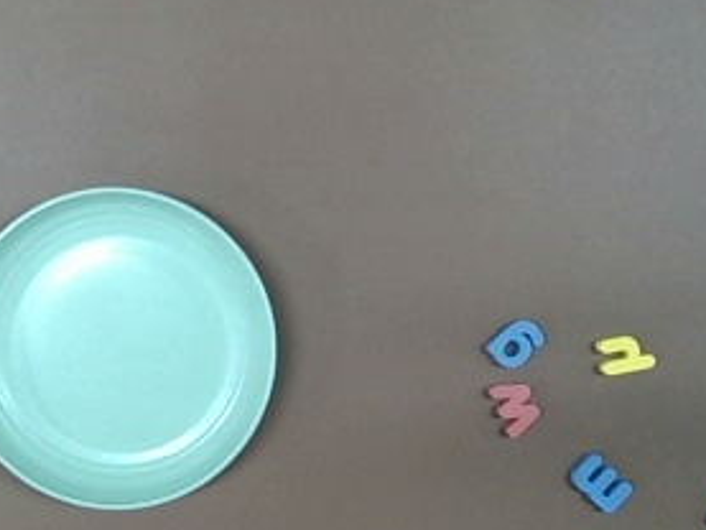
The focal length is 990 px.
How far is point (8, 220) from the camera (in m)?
0.63
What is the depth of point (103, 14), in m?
0.62
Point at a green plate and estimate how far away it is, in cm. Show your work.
Position in the image: (110, 342)
Opposite edges: (113, 189), (113, 508)
Span in the image = 508 − 189 = 319 px
Actual span ≈ 19.7 cm
Distance from the camera = focal length × actual span ÷ span in the image = 990 × 19.7 ÷ 319 = 61.1 cm
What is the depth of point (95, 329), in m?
0.63
